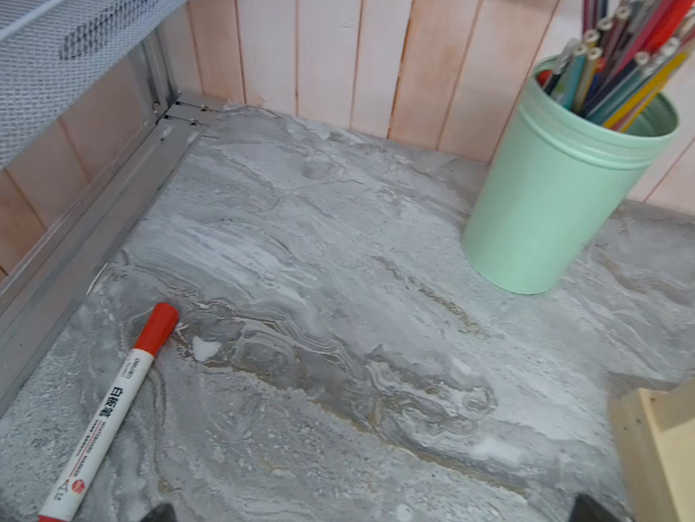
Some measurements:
- The pen cup sits on which side of the fingers, left or right?
A. right
B. left
- A. right
- How deep is the pen cup relative to the fingertips, in the gripper's pointing direction?
A. 5 centimeters
B. 2 centimeters
C. 21 centimeters
D. 10 centimeters
- C. 21 centimeters
- Gripper-frame vertical error to the pen cup?
A. 4 centimeters down
B. 4 centimeters up
- B. 4 centimeters up
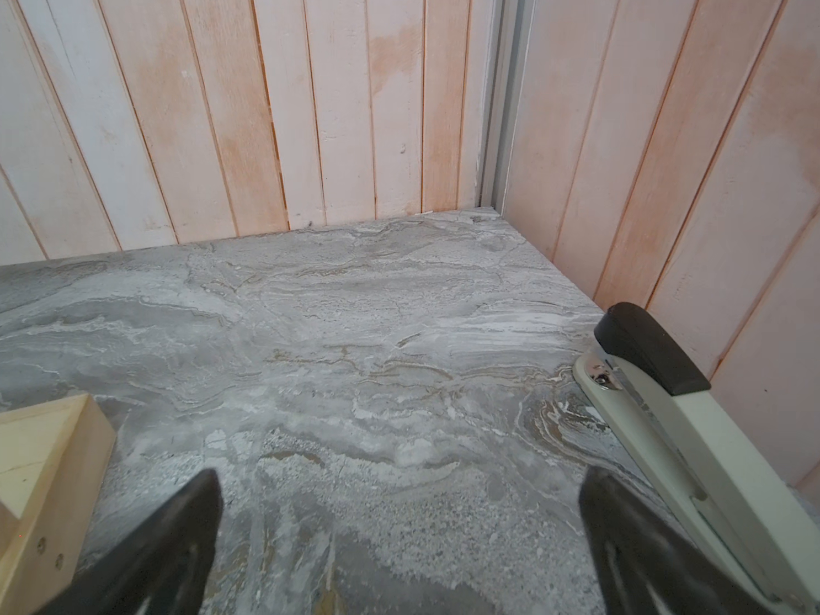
- The stapler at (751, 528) sits on which side of the fingers, left or right?
A. right
B. left
- A. right
- How deep is the stapler relative to the fingertips, in the gripper's pointing direction?
A. 4 centimeters
B. 8 centimeters
- A. 4 centimeters
- Gripper-frame vertical error to the stapler?
A. 8 centimeters up
B. 8 centimeters down
- B. 8 centimeters down
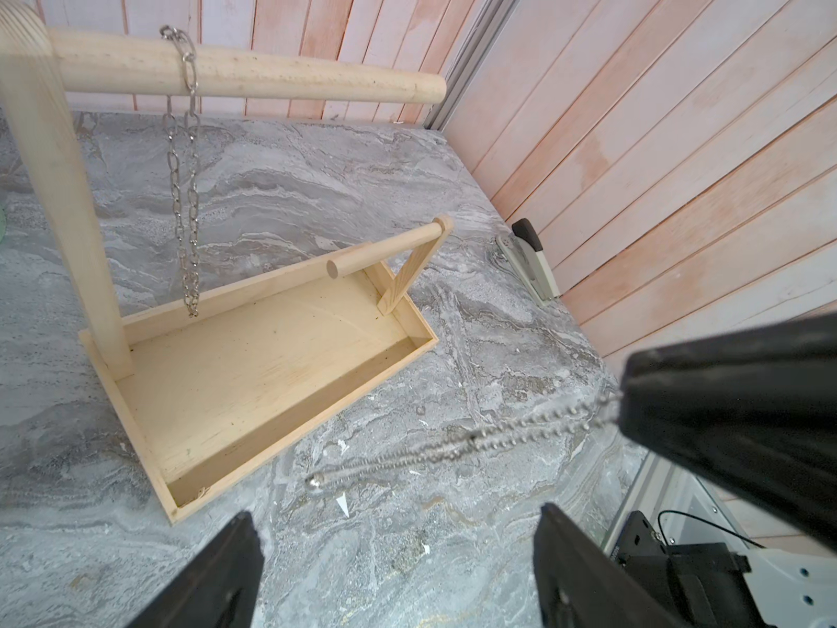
- The jewelry display stand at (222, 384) sits on which side of the fingers, left or right?
A. right
B. left
- B. left
- How deep is the jewelry display stand relative to the fingertips, in the gripper's pointing direction?
A. 4 centimeters
B. 20 centimeters
C. 9 centimeters
D. 42 centimeters
- B. 20 centimeters
